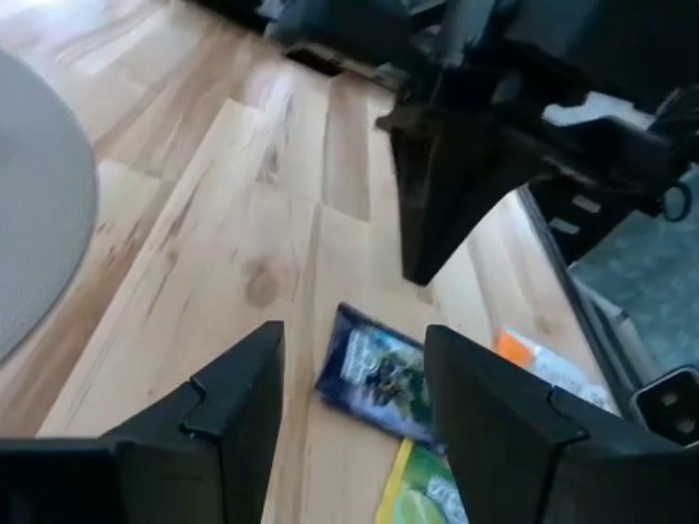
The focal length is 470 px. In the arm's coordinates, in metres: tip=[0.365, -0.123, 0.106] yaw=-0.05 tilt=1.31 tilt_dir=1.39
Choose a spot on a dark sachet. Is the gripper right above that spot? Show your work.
Dark sachet: at (372, 384)
Where the gripper would land: below the image
Error right in the image ~ 0.057 m
Error up in the image ~ 0.074 m
Image right, in the arm's axes = (cos(yaw), sin(yaw)) = (cos(-0.05), sin(-0.05)) = (0.999, -0.050)
Image up, in the arm's axes = (-sin(yaw), cos(yaw)) = (0.050, 0.999)
Move = error right * image right + error up * image up = 0.057 * (0.999, -0.050) + 0.074 * (0.050, 0.999) = (0.061, 0.071) m
Target = tip + move = (0.365, -0.123) + (0.061, 0.071) = (0.426, -0.052) m
Length of the move = sqrt(0.061**2 + 0.071**2) = 0.094 m
Lined up (within 0.02 m)? 0.094 >= 0.02, so no
